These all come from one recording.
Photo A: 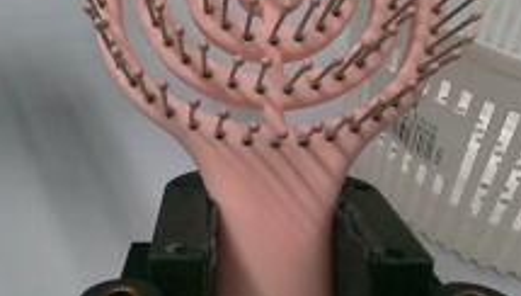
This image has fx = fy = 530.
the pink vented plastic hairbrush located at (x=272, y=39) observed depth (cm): 8.0
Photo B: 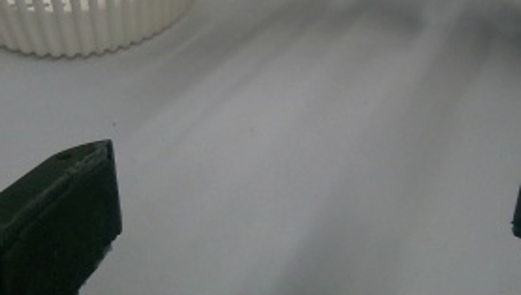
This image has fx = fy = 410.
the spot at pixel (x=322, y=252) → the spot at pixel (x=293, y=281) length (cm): 1.8
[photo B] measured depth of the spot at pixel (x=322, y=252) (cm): 17.2
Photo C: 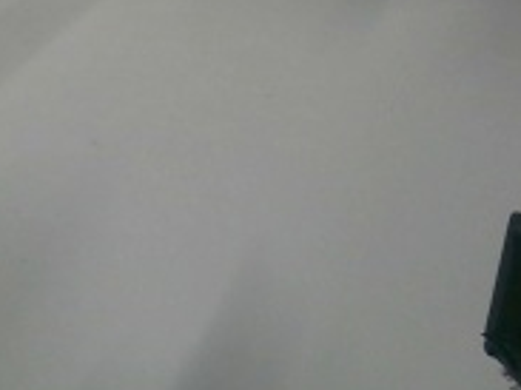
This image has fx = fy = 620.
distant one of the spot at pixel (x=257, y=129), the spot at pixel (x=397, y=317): spot at pixel (x=257, y=129)
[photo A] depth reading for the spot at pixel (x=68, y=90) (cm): 32.8
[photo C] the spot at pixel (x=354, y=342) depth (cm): 18.2
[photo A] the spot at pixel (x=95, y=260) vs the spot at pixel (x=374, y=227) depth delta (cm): 15.3
